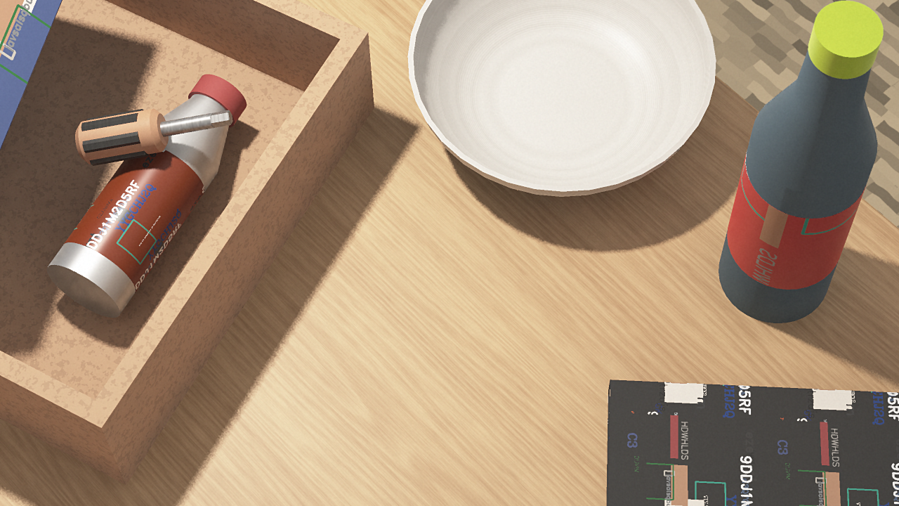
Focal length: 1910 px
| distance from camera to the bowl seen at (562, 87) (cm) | 108.9 |
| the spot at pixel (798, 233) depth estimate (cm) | 93.4 |
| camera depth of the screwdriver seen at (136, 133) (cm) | 99.9 |
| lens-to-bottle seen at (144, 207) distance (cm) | 100.6 |
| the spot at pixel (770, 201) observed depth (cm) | 92.2 |
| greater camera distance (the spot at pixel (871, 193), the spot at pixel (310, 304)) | spot at pixel (871, 193) |
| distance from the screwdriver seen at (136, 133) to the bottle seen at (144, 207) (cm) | 3.9 |
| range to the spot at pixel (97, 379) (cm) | 100.6 |
